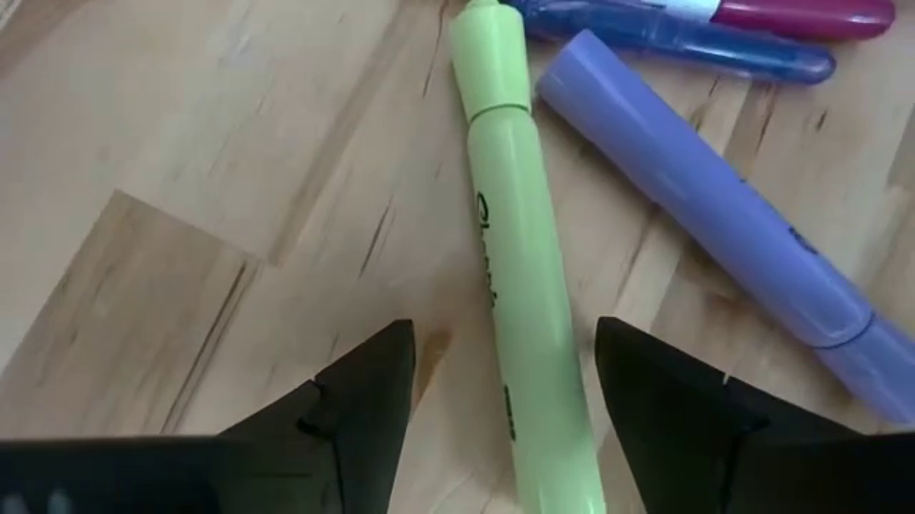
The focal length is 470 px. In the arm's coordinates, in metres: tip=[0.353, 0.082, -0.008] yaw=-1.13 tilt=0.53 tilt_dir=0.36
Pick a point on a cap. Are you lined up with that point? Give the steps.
Cap: pixel (488, 27)
Spot straight below the gripper: (511, 336)
Offset right in the image ≈ -0.007 m
Offset up in the image ≈ 0.067 m
Image right, in the arm's axes = (cos(yaw), sin(yaw)) = (cos(-1.13), sin(-1.13)) = (0.427, -0.904)
Image up, in the arm's axes = (-sin(yaw), cos(yaw)) = (0.904, 0.427)
Move = offset right × image right + offset up × image up = -0.007 × (0.427, -0.904) + 0.067 × (0.904, 0.427) = (0.058, 0.035) m
Target = tip + move = (0.353, 0.082) + (0.058, 0.035) = (0.411, 0.117) m
Distance to move = √(0.058² + 0.035²) = 0.068 m
Lined up (within 0.02 m)? 0.068 ≥ 0.02, so no
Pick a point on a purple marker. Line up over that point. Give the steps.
Purple marker: pixel (595, 92)
Spot straight below the gripper: (511, 336)
Offset right in the image ≈ 0.018 m
Offset up in the image ≈ 0.054 m
Image right, in the arm's axes = (cos(yaw), sin(yaw)) = (cos(-1.13), sin(-1.13)) = (0.427, -0.904)
Image up, in the arm's axes = (-sin(yaw), cos(yaw)) = (0.904, 0.427)
Move = offset right × image right + offset up × image up = 0.018 × (0.427, -0.904) + 0.054 × (0.904, 0.427) = (0.057, 0.007) m
Target = tip + move = (0.353, 0.082) + (0.057, 0.007) = (0.410, 0.089) m
Distance to move = √(0.057² + 0.007²) = 0.057 m
Lined up before moving (within 0.02 m)? 0.057 ≥ 0.02, so no
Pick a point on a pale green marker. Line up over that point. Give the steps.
Pale green marker: pixel (558, 473)
Spot straight below the gripper: (511, 336)
Offset right in the image ≈ 0.008 m
Offset up in the image ≈ -0.028 m
Image right, in the arm's axes = (cos(yaw), sin(yaw)) = (cos(-1.13), sin(-1.13)) = (0.427, -0.904)
Image up, in the arm's axes = (-sin(yaw), cos(yaw)) = (0.904, 0.427)
Move = offset right × image right + offset up × image up = 0.008 × (0.427, -0.904) + (-0.028) × (0.904, 0.427) = (-0.022, -0.019) m
Target = tip + move = (0.353, 0.082) + (-0.022, -0.019) = (0.331, 0.063) m
Distance to move = √((-0.022)² + (-0.019)²) = 0.029 m
Lined up before moving (within 0.02 m)? 0.029 ≥ 0.02, so no
